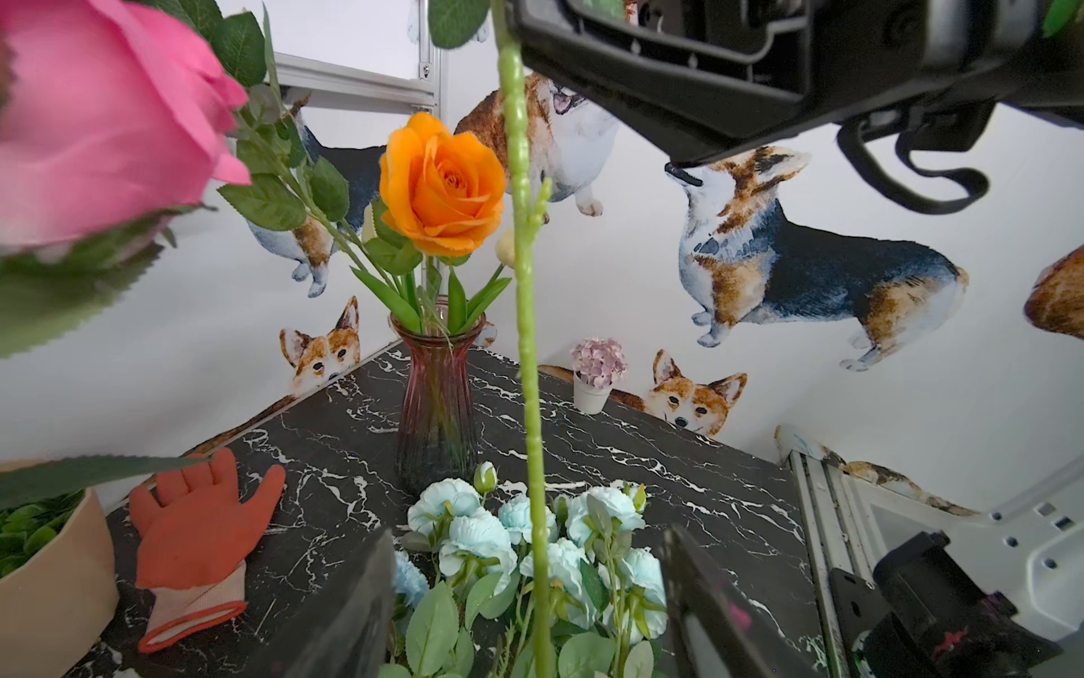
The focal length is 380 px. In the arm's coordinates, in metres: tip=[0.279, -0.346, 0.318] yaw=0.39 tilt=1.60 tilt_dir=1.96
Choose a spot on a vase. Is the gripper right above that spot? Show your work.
Vase: at (436, 399)
Going straight down, the gripper lands: below the image
Gap right in the image: about -0.080 m
Gap up in the image: about 0.271 m
Image right, in the arm's axes = (cos(yaw), sin(yaw)) = (cos(0.39), sin(0.39)) = (0.925, 0.380)
Image up, in the arm's axes = (-sin(yaw), cos(yaw)) = (-0.380, 0.925)
Move = gap right * image right + gap up * image up = -0.080 * (0.925, 0.380) + 0.271 * (-0.380, 0.925) = (-0.177, 0.220) m
Target = tip + move = (0.279, -0.346) + (-0.177, 0.220) = (0.102, -0.126) m
Distance to move = sqrt((-0.177)^2 + 0.220^2) = 0.282 m
Lined up (within 0.02 m)? 0.282 >= 0.02, so no
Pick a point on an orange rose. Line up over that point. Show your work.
Orange rose: at (441, 185)
Going straight down, the gripper lands: below the image
Gap right in the image: about -0.055 m
Gap up in the image: about 0.155 m
Image right, in the arm's axes = (cos(yaw), sin(yaw)) = (cos(0.39), sin(0.39)) = (0.925, 0.380)
Image up, in the arm's axes = (-sin(yaw), cos(yaw)) = (-0.380, 0.925)
Move = gap right * image right + gap up * image up = -0.055 * (0.925, 0.380) + 0.155 * (-0.380, 0.925) = (-0.110, 0.122) m
Target = tip + move = (0.279, -0.346) + (-0.110, 0.122) = (0.169, -0.224) m
Distance to move = sqrt((-0.110)^2 + 0.122^2) = 0.164 m
Lined up to begin with (within 0.02 m)? 0.164 >= 0.02, so no
